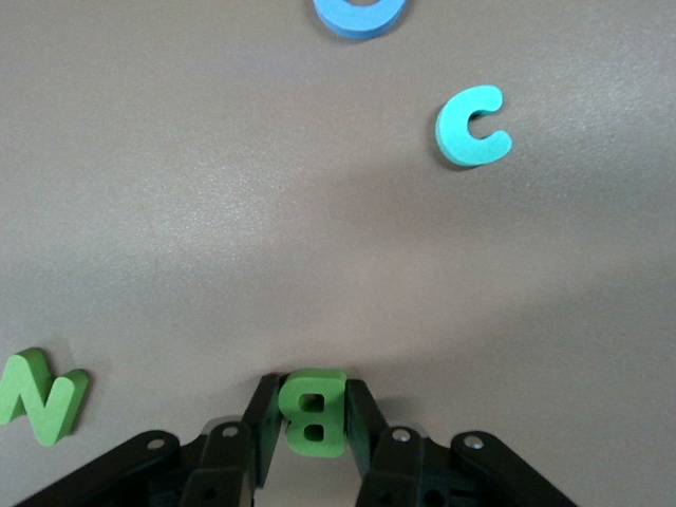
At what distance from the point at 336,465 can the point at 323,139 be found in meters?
0.12

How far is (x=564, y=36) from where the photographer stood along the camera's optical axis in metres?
0.13

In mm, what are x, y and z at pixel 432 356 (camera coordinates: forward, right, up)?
(151, 34, -36)

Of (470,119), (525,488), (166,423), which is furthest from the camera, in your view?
(166,423)

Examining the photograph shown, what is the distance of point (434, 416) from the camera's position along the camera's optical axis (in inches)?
6.05

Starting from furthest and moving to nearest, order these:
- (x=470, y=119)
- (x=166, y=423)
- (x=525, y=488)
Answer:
(x=166, y=423) > (x=470, y=119) > (x=525, y=488)

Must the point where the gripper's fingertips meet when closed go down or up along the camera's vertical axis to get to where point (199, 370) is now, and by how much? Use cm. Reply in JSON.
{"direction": "up", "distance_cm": 1.8}

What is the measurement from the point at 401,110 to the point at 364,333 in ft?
0.26

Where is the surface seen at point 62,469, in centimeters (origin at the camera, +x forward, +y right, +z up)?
(17.2, -11.8, -9.0)

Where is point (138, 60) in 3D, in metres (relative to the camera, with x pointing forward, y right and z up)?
(0.146, -0.073, 0.071)

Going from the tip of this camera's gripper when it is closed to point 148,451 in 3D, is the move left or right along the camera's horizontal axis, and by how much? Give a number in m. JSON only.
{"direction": "left", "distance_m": 0.040}

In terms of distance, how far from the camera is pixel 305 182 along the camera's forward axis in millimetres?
147

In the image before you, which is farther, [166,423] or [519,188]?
[166,423]

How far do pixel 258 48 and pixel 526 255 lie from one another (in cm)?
11.8

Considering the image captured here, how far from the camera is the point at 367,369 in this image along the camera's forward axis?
15.4 centimetres

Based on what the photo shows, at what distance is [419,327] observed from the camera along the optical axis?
0.492 feet

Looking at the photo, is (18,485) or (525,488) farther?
(18,485)

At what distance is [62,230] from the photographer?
15.7cm

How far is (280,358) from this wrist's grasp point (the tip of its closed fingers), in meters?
0.03

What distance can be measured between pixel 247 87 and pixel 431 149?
6.8 cm

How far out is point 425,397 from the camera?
153 millimetres

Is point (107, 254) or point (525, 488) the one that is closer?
point (525, 488)

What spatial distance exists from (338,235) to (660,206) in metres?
0.11

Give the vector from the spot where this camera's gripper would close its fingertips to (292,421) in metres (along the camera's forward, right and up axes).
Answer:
(-0.016, -0.008, 0.003)

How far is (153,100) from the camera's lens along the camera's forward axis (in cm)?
14.7

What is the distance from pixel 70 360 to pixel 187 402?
5.1 cm

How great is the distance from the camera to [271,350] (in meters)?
0.16
